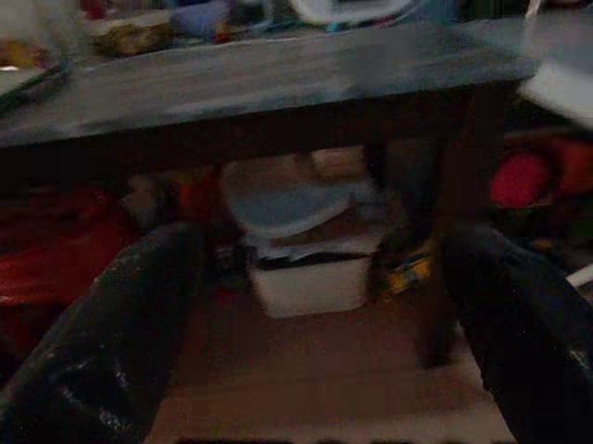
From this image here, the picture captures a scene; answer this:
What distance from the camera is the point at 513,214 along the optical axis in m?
0.914

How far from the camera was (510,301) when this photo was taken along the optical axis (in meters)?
0.071

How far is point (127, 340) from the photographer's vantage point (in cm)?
6.2

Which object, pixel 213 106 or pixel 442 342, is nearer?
pixel 213 106

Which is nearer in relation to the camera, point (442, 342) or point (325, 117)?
point (325, 117)

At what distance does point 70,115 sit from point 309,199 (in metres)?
0.571

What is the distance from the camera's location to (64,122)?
434mm

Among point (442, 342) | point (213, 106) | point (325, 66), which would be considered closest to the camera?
point (213, 106)

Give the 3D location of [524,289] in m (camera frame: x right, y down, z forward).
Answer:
(0.041, 0.012, 0.068)

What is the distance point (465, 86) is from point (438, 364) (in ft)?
2.139

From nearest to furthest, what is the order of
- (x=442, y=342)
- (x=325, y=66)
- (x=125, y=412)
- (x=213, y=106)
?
(x=125, y=412) → (x=213, y=106) → (x=325, y=66) → (x=442, y=342)

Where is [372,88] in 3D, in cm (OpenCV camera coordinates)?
(8.6, -15.7, 44.2)

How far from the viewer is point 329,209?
906mm

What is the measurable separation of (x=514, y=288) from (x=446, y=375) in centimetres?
89.4

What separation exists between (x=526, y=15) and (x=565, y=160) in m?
0.314

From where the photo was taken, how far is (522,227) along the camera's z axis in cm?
92.0

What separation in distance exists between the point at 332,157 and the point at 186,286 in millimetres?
918

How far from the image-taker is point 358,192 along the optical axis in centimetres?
96.4

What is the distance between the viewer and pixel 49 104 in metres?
0.497

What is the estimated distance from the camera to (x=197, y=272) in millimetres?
99

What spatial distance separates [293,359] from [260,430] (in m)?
0.171

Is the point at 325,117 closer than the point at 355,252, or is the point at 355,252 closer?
the point at 325,117

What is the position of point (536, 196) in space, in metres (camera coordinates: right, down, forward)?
(0.543, -0.058, 0.859)
